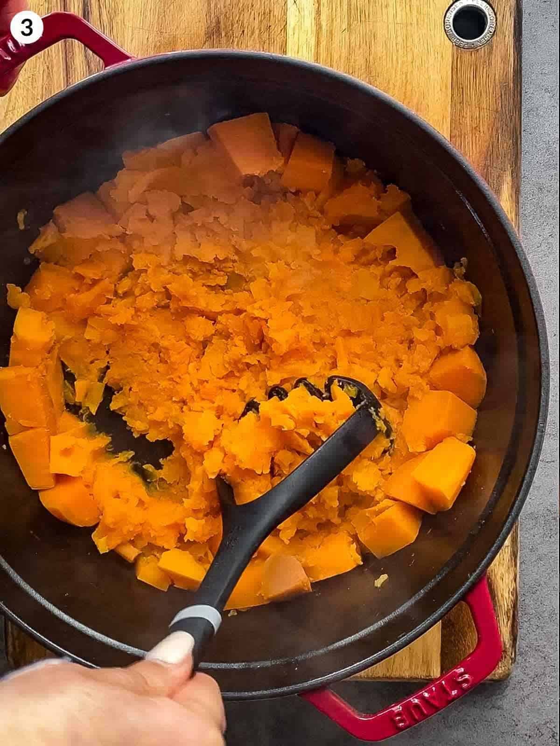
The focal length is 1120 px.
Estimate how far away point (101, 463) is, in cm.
58.9
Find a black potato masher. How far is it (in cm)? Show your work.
Pixel: (275, 506)
Edges: (176, 631), (367, 387)
Size in the image = sqrt((367 - 176)^2 + (631 - 387)^2) = 310 px
True size: about 14.7 cm
Depth = focal length * true size / size in the image = 1120 * 14.7 / 310 = 53.1 cm
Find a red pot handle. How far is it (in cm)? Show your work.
Pixel: (432, 690)
Edges: (349, 732), (498, 633)
Size in the image = sqrt((498 - 349)^2 + (732 - 633)^2) = 179 px
True size: about 8.0 cm
Depth = focal length * true size / size in the image = 1120 * 8.0 / 179 = 50.1 cm
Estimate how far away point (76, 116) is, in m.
0.534
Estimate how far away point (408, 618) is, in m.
0.527
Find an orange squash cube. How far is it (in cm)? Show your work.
Pixel: (444, 472)
Edges: (430, 501), (460, 440)
Size in the image = sqrt((460 - 430)^2 + (501 - 440)^2) = 68 px
True size: about 3.3 cm
Depth = focal length * true size / size in the image = 1120 * 3.3 / 68 = 54.4 cm
